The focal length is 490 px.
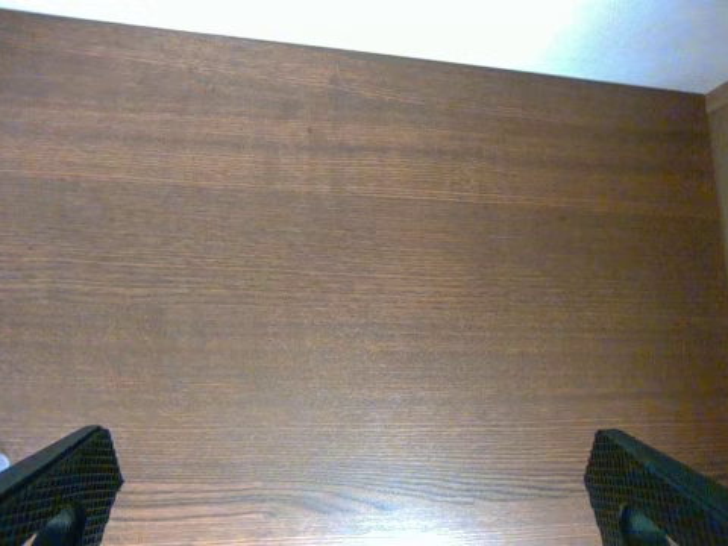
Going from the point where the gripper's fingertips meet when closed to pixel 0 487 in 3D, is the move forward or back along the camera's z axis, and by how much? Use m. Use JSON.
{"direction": "back", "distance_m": 0.029}

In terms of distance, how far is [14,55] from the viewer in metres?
0.41

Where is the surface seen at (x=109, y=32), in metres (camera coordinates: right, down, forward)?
(-0.229, -0.217, 0.432)

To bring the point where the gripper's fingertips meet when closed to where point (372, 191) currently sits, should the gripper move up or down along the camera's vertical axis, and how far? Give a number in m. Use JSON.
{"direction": "up", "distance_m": 0.110}

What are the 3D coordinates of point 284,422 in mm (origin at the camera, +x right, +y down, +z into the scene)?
(-67, 125, 409)

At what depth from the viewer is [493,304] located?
1.542 ft

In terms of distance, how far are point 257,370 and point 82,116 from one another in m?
0.27

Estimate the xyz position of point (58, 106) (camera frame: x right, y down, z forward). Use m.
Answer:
(-0.263, -0.143, 0.411)

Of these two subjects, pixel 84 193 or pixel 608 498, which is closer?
pixel 608 498

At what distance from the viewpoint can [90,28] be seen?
428mm

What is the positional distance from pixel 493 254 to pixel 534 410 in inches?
5.92

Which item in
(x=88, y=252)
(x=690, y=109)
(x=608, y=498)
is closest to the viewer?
(x=608, y=498)

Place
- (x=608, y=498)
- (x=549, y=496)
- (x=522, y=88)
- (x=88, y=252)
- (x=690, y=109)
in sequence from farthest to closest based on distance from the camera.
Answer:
(x=690, y=109), (x=522, y=88), (x=549, y=496), (x=88, y=252), (x=608, y=498)

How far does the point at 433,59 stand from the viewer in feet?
1.64

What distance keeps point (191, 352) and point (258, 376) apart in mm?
58

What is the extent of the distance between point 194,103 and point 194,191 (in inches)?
3.27

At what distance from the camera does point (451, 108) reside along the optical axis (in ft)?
1.63

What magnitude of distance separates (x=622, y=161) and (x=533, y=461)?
0.33 metres

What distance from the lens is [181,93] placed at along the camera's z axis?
437mm

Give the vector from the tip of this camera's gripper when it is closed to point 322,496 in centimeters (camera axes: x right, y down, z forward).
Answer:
(-3.1, 15.1, 31.1)

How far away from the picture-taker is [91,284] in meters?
0.39

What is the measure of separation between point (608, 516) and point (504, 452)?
38.6 centimetres

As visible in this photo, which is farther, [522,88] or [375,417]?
[522,88]

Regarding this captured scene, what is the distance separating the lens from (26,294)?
0.38m

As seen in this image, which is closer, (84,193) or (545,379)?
(84,193)

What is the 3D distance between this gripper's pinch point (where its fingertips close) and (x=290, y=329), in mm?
334

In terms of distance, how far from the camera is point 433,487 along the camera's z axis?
427 millimetres
